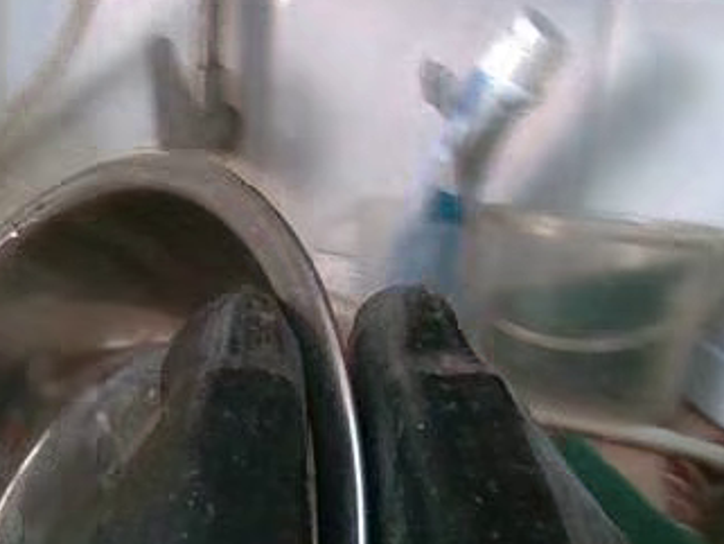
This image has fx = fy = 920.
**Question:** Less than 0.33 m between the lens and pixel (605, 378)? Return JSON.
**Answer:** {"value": false}

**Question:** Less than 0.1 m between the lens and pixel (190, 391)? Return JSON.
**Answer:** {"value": true}

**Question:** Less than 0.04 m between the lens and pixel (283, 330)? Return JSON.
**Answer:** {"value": false}

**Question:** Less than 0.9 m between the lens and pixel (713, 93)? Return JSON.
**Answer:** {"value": true}

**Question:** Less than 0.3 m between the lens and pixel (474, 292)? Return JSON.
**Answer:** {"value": false}

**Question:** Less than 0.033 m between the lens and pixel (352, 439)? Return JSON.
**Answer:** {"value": false}

